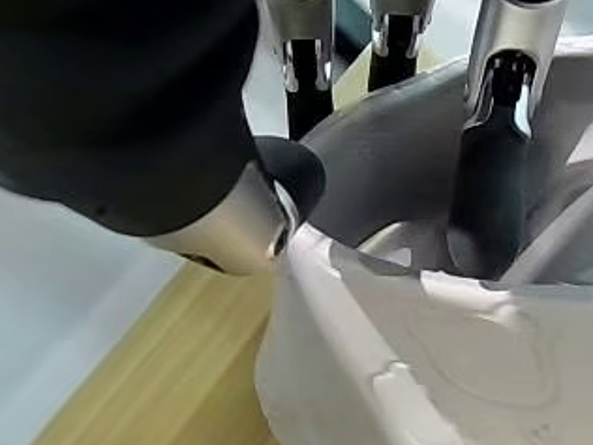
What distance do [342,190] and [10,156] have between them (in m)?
0.105

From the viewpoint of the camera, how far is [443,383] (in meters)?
0.118

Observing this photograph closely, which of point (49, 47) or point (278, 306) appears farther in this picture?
point (278, 306)

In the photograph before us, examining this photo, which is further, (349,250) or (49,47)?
(349,250)

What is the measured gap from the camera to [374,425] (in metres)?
0.135

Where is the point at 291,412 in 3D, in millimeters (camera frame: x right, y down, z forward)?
(-1, 50, 157)

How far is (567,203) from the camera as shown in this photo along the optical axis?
0.573 feet

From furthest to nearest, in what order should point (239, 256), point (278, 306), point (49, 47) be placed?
point (278, 306)
point (239, 256)
point (49, 47)

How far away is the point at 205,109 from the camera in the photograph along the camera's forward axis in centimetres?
7.2

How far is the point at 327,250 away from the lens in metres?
0.116

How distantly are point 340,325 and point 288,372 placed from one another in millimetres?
31

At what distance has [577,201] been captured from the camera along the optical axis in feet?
0.550

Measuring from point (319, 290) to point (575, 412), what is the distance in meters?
0.053

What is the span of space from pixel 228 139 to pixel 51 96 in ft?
0.078

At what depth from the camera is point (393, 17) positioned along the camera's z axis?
149 mm

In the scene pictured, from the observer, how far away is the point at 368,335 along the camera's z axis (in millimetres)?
121

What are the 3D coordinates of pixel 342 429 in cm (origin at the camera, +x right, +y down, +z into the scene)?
(1.1, 5.0, 14.4)

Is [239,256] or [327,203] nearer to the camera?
[239,256]

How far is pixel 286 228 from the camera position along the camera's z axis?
0.350 ft

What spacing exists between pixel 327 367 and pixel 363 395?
1.0 cm

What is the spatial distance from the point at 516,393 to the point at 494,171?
1.87 inches

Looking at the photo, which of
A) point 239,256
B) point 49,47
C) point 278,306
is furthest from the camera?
point 278,306

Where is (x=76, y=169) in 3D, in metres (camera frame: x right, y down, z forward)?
(-0.026, -0.006, 0.073)
